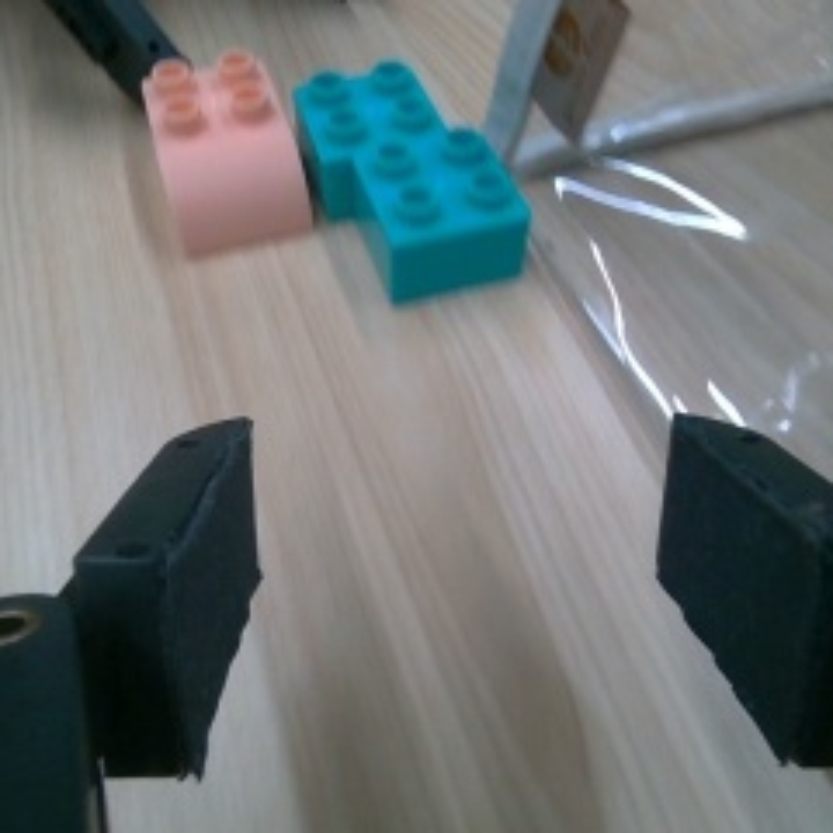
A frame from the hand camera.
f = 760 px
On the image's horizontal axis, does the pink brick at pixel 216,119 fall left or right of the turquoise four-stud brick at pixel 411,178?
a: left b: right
a: left
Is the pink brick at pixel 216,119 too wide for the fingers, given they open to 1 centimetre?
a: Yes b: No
a: Yes
